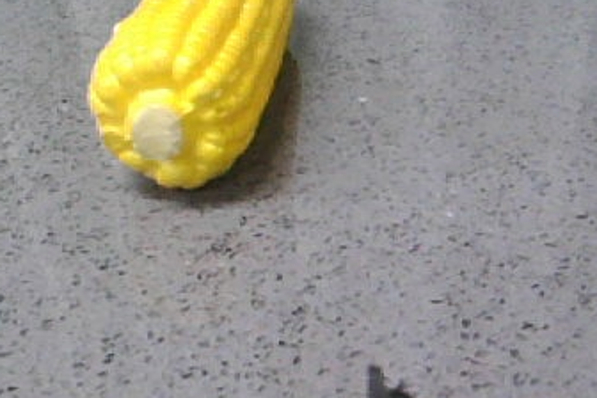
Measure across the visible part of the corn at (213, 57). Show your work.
Real size: about 4.6 cm
Endpoints: (135, 11), (269, 91)
Size in pixels = sqrt((269 - 135)^2 + (91 - 11)^2) = 156 px
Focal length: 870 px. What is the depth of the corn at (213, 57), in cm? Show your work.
Distance from the camera = focal length * real size / size in pixels = 870 * 4.6 / 156 = 25.7 cm
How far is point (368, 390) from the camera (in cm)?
19.2
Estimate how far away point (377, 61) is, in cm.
34.9
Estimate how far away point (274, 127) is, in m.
0.304
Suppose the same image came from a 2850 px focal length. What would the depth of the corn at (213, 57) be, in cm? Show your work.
Distance from the camera = focal length * real size / size in pixels = 2850 * 4.6 / 156 = 84.0 cm
